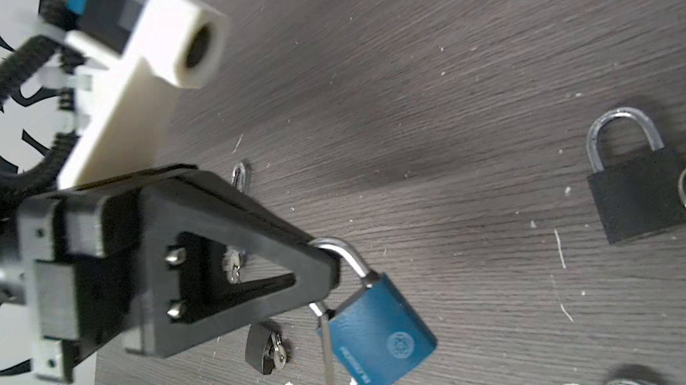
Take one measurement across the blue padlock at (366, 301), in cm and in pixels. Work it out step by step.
Actual size ~ 3.1 cm
Edge pixels: (329, 331), (391, 282)
Size in pixels = sqrt((391 - 329)**2 + (331 - 282)**2) = 79 px
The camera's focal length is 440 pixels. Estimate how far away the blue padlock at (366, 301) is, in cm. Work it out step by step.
Depth = focal length * actual size / size in pixels = 440 * 3.1 / 79 = 17.3 cm
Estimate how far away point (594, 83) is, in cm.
19.8
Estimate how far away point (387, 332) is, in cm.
17.4
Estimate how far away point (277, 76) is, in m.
0.393
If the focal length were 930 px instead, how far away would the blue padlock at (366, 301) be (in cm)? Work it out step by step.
Depth = focal length * actual size / size in pixels = 930 * 3.1 / 79 = 36.5 cm
